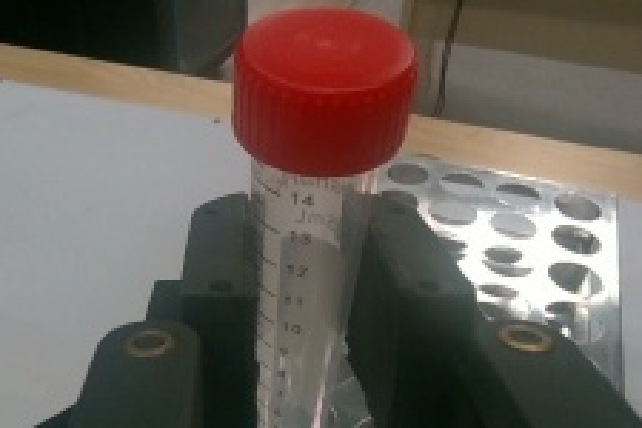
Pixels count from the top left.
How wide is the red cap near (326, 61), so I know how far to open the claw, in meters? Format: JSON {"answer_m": 0.017}
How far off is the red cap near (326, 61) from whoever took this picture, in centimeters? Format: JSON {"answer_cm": 6.1}
